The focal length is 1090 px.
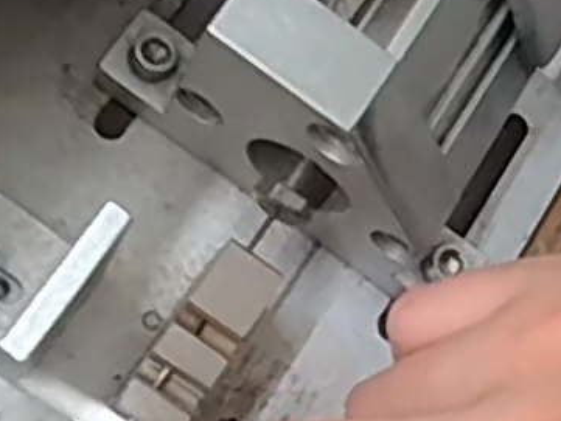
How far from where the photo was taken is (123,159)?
0.919ft

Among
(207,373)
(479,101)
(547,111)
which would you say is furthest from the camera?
(547,111)

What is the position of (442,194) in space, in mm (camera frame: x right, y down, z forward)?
(38, -4, 256)

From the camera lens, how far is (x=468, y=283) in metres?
0.209

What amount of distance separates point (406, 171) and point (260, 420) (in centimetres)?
7.7

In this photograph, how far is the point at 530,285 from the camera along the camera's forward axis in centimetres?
19.7

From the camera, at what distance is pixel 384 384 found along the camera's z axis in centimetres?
21.1

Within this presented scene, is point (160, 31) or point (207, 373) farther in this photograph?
point (160, 31)

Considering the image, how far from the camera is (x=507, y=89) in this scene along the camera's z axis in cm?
27.1

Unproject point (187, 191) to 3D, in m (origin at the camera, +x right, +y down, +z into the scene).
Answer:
(-0.024, -0.005, 0.283)

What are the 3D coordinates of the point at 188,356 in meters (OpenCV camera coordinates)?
(-0.020, 0.032, 0.240)

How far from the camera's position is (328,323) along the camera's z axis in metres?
0.284

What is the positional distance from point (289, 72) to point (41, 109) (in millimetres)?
84

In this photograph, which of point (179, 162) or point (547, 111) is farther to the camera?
point (547, 111)

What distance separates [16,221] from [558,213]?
5.95 inches

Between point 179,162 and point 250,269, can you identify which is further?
point 179,162

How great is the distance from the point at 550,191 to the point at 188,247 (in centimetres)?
10.7

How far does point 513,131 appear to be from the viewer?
1.025 ft

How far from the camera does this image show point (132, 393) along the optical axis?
236 mm

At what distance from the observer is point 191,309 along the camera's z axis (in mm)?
245

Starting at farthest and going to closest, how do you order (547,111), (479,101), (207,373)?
(547,111)
(479,101)
(207,373)

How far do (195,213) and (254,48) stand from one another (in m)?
0.070

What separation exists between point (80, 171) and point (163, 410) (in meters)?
0.071
